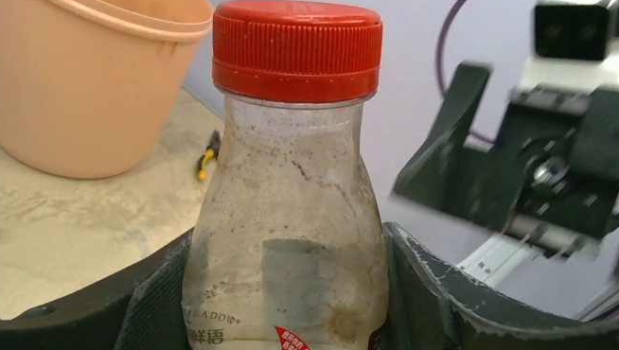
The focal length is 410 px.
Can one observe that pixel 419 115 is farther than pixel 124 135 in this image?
Yes

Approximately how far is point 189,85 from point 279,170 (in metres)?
0.882

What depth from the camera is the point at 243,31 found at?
0.083 meters

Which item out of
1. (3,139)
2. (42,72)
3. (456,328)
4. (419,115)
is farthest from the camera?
(419,115)

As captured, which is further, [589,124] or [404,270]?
[589,124]

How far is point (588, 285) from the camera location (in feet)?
2.192

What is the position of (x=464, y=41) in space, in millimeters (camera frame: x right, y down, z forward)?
(246, -213, 636)

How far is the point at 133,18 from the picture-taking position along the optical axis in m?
0.405

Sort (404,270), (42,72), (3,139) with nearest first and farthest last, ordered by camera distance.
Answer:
1. (404,270)
2. (42,72)
3. (3,139)

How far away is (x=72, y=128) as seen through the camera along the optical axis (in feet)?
1.552

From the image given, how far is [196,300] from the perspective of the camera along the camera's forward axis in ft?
0.350

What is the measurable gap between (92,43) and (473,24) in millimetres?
531

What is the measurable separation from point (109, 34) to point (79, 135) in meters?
0.141

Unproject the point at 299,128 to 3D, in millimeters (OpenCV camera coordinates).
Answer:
(-2, -10, 91)

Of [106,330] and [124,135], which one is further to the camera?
[124,135]

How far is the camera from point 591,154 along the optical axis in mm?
217

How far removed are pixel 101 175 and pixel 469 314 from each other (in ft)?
1.853

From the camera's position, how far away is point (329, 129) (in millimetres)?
93

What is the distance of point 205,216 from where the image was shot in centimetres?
10.8

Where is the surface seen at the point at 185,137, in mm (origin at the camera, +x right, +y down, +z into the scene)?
(-219, -66, 719)

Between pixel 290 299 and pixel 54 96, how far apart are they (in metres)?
0.453

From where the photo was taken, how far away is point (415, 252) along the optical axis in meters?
0.110

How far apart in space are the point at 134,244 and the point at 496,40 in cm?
59.1
